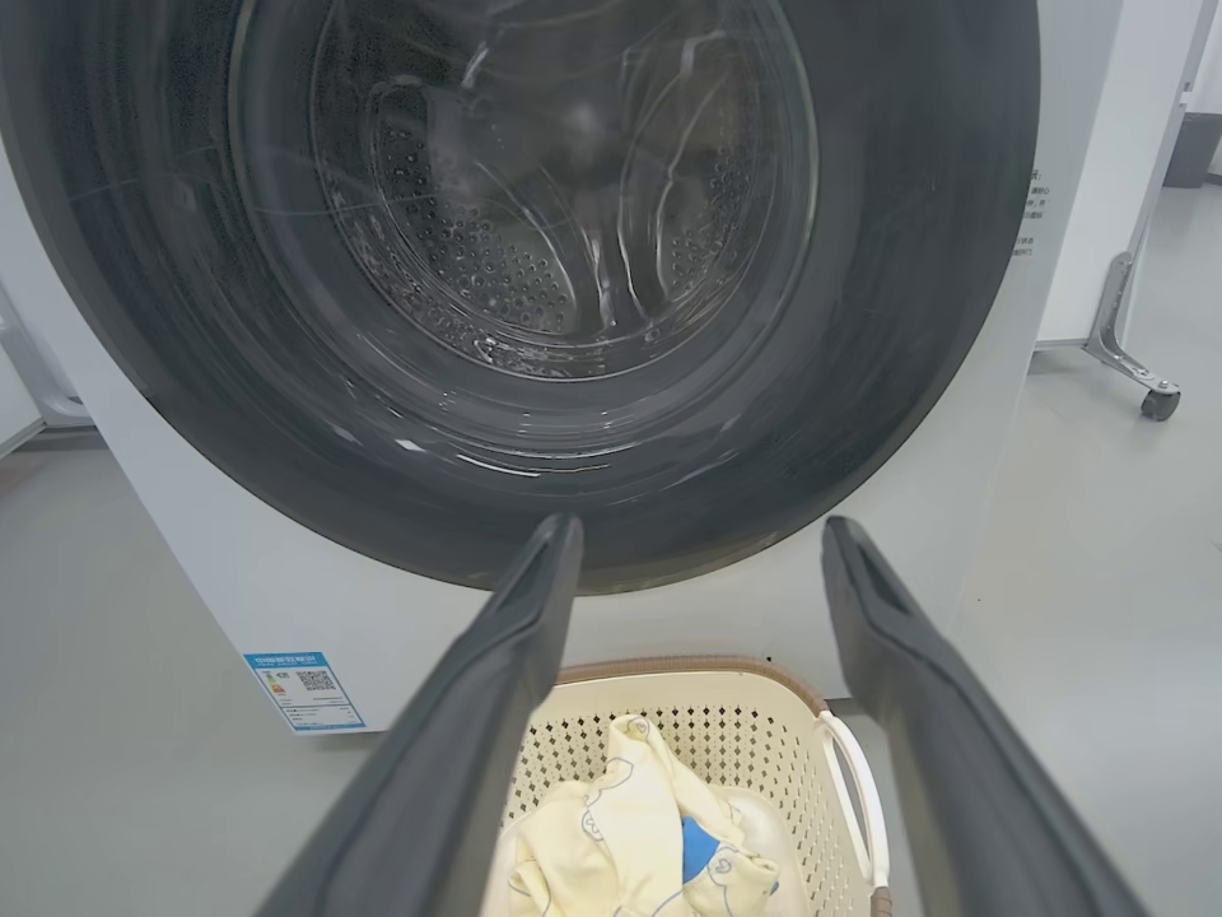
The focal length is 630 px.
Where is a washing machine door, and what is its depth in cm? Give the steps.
Pixel: (904, 319)
Edge pixels: (74, 297), (993, 297)
Size in the image = 993 - 74 = 919 px
True size: about 45.9 cm
Depth = focal length * true size / size in the image = 630 * 45.9 / 919 = 31.5 cm
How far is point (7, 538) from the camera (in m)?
0.83
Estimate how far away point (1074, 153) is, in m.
0.32
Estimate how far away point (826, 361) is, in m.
0.35
